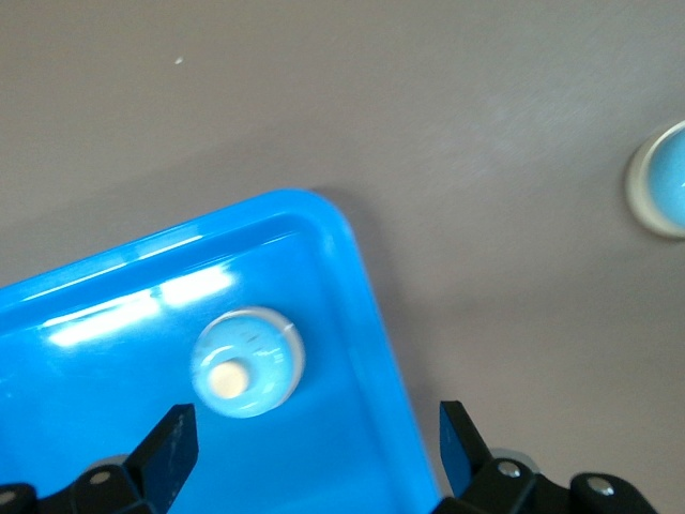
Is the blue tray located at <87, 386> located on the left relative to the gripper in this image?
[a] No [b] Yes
b
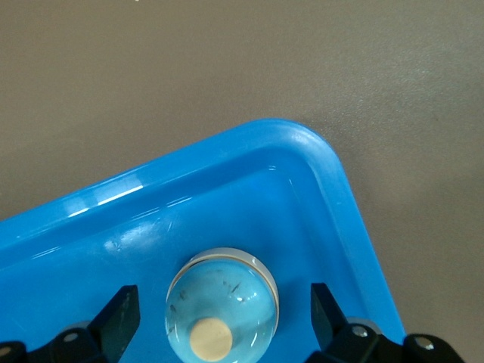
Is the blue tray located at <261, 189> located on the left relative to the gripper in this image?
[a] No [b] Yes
a
